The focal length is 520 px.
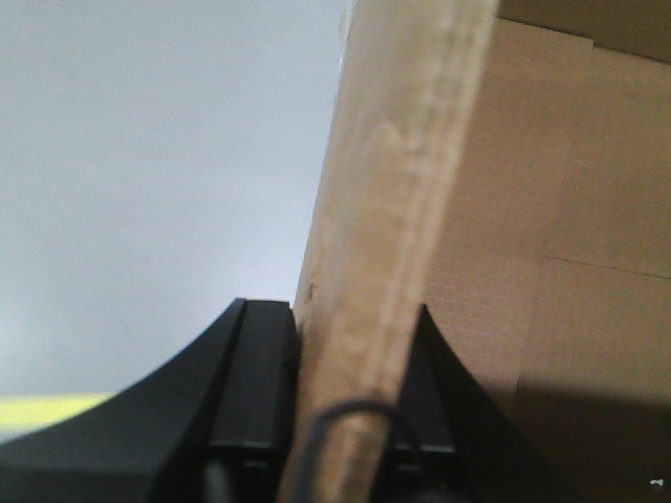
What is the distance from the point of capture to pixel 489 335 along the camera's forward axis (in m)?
0.317

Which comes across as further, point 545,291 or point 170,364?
point 545,291

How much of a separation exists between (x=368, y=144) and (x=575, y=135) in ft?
0.990

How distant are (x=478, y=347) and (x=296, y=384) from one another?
251mm

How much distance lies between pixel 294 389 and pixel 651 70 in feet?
1.179

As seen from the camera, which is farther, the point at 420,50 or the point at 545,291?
the point at 545,291

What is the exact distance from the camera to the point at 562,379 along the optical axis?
0.317 m

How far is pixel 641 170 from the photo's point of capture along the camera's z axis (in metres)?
0.339

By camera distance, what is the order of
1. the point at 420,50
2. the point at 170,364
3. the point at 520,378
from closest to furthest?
the point at 420,50 → the point at 170,364 → the point at 520,378

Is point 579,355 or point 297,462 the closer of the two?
point 297,462

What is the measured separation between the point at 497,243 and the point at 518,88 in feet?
0.321

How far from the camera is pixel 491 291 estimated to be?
0.319 m

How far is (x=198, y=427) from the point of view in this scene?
69mm

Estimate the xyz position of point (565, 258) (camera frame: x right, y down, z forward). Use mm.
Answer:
(151, 18, 326)

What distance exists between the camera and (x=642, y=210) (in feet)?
1.107

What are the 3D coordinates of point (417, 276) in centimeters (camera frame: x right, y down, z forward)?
(1.1, 0.5, 6.0)

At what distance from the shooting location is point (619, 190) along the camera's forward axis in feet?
1.106

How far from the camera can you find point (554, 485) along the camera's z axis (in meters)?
0.062

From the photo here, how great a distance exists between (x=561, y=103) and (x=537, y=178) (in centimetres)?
5.0

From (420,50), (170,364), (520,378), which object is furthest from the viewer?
(520,378)

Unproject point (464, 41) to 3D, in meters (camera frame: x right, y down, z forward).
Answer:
(0.016, -0.021, 0.058)

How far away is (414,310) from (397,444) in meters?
0.020

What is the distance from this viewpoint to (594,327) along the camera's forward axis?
32.5 cm
